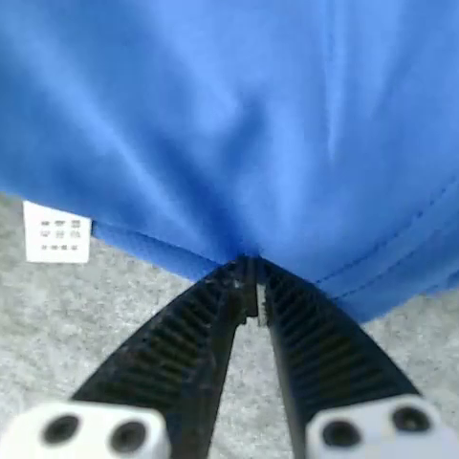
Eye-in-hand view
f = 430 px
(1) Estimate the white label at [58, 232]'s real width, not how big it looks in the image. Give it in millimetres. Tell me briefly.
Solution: Edge to edge, the white label at [58, 232] spans 21mm.
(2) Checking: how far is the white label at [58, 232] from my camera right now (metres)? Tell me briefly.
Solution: From the lens, the white label at [58, 232] is about 0.130m away.
